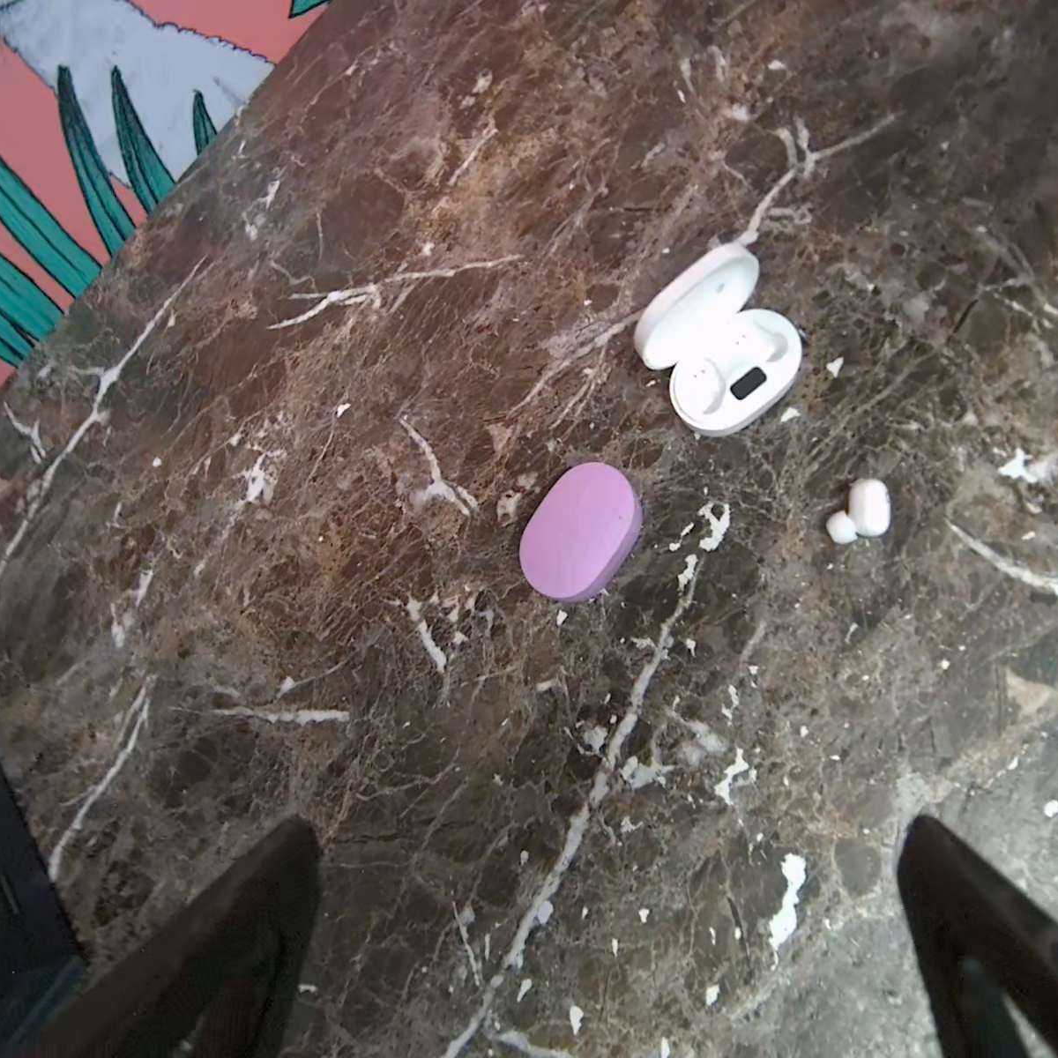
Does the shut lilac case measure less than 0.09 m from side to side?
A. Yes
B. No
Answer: A. Yes
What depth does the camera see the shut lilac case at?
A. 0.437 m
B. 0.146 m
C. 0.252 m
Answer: C. 0.252 m
